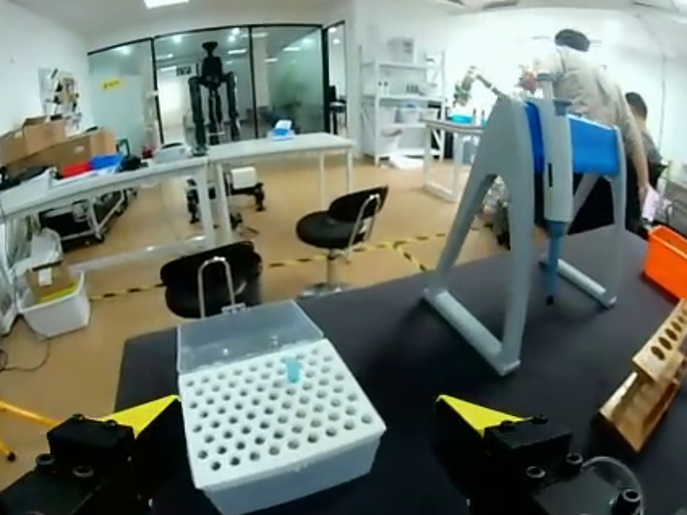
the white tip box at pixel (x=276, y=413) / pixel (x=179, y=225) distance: 2.878 metres
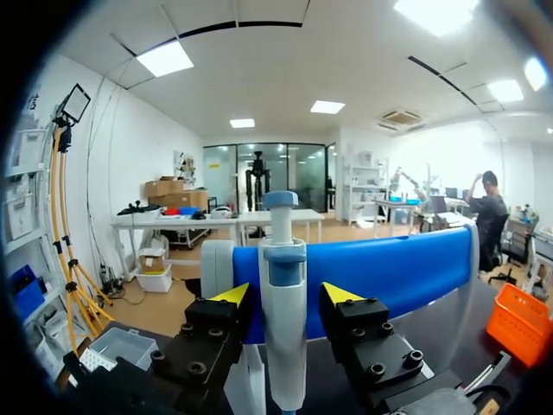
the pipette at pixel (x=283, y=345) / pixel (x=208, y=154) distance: 6.152 metres
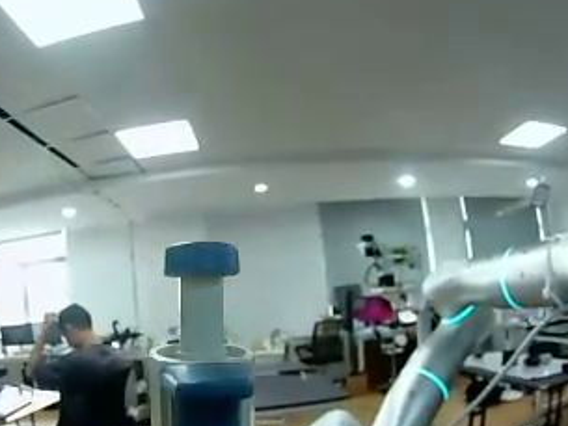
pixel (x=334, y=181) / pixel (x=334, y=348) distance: 2.029 metres
